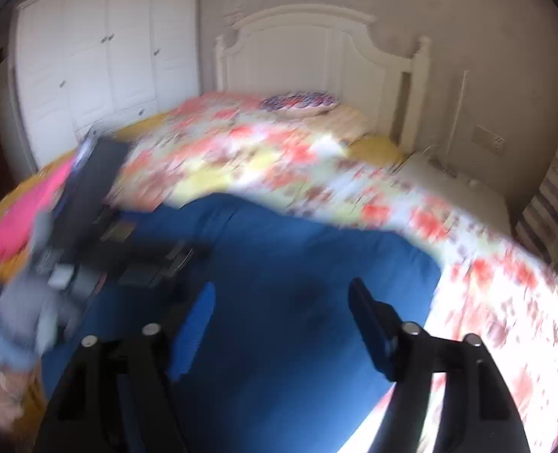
From where the picture was taken, pixel (427,154) is about 88.8 cm away.
Looking at pixel (142,53) and pixel (168,134), the camera sits closer to pixel (168,134).
From the lens, pixel (304,141) is about 49.0 cm away.
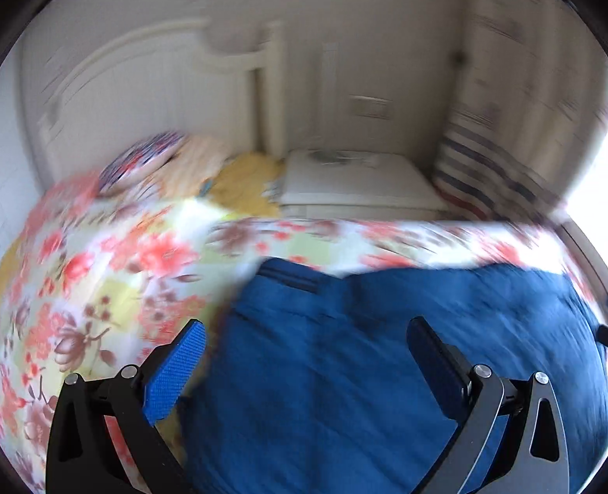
From where the picture was taken, the white nightstand @ (352,183) is about 73.0 cm away.
Looking at pixel (327,144) and the striped curtain @ (481,171), the camera sits closer to the striped curtain @ (481,171).
From the lens, the flowered bedsheet @ (110,269) is about 21.9 cm away.
